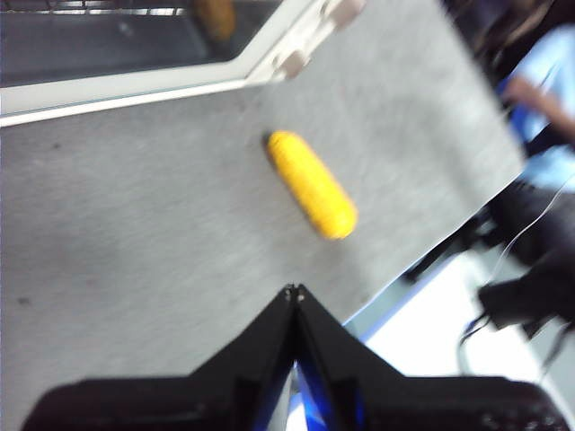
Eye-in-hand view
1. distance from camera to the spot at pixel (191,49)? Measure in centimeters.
The spot at pixel (191,49) sits 39.8 cm from the camera.
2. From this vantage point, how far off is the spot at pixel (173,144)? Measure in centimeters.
The z-distance from the camera to the spot at pixel (173,144) is 37.9 cm.
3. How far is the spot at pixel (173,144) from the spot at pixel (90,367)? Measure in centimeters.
The spot at pixel (90,367) lies at a distance from the spot at pixel (173,144) of about 19.9 cm.
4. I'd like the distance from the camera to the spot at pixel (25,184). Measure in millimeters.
Looking through the camera, the spot at pixel (25,184) is about 296 mm away.
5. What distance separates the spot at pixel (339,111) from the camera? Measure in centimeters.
In this image, the depth of the spot at pixel (339,111) is roughly 54.1 cm.
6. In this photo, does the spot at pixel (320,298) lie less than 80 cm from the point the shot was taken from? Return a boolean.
True
